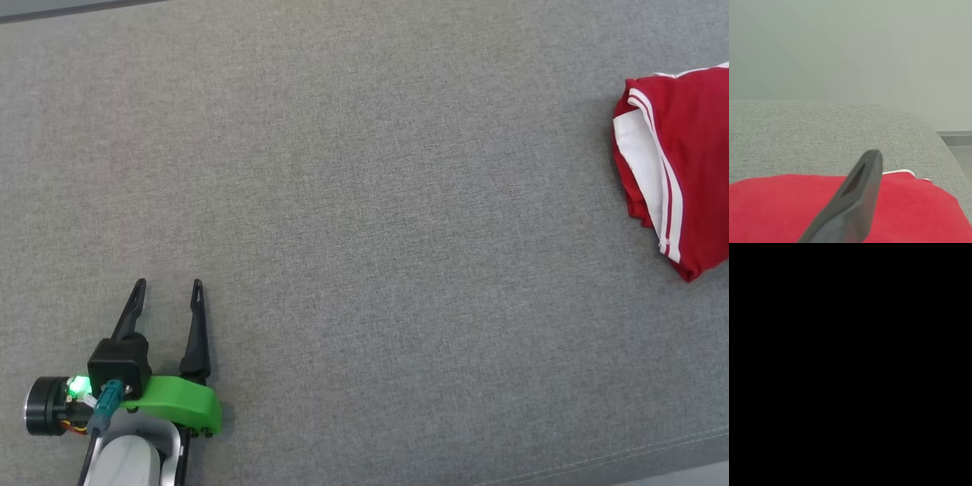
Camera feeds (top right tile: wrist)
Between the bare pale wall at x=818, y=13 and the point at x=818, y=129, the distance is 0.335 metres.
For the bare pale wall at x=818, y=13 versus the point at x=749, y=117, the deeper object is the bare pale wall at x=818, y=13.
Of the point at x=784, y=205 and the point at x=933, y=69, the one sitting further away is the point at x=933, y=69.
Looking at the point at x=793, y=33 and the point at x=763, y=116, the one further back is the point at x=793, y=33.
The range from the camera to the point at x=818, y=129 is 0.336 metres.
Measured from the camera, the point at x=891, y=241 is 0.174 metres away.
